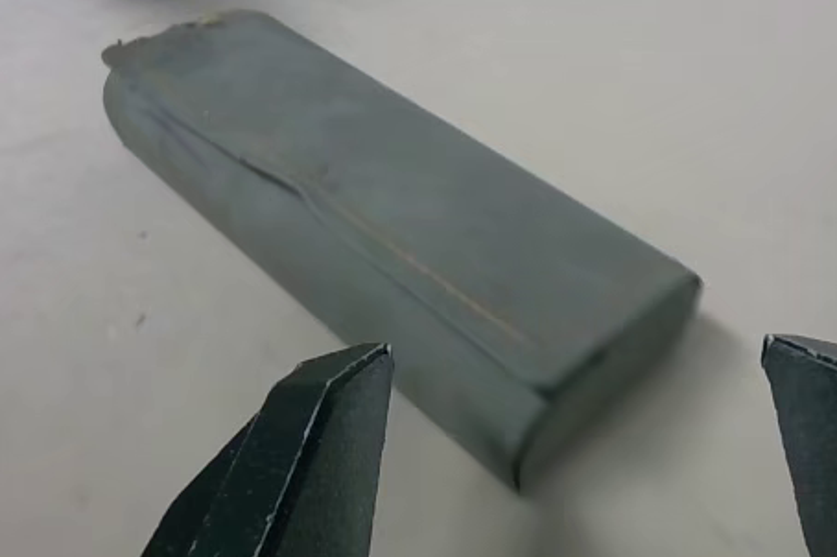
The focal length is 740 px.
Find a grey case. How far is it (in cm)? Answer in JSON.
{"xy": [518, 308], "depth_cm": 13.7}
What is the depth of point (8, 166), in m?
0.185
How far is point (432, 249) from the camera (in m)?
0.147
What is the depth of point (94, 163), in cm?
19.0
